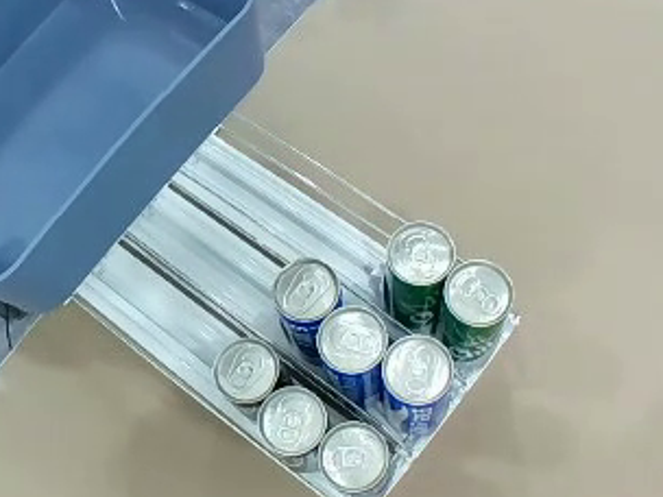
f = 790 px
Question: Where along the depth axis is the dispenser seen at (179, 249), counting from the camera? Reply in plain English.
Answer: Around 75.7 cm.

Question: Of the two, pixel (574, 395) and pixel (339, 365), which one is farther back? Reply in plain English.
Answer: The farther one is pixel (574, 395).

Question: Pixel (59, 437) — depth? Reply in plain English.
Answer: 69.6 cm.

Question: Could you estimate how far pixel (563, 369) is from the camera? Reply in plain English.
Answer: About 69.3 cm from the camera.

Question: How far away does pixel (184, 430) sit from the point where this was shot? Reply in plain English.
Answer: Roughly 69.3 cm from the viewpoint.

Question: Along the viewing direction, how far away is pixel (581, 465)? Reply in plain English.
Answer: Looks like 65.8 cm.

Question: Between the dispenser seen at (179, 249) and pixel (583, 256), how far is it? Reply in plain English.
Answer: Estimated: 39.0 cm.

